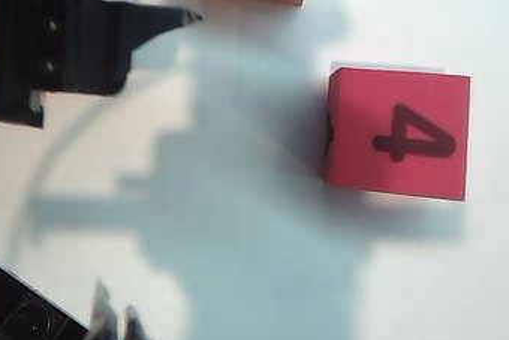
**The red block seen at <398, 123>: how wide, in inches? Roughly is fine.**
2 inches

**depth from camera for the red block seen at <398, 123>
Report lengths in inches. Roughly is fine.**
11 inches

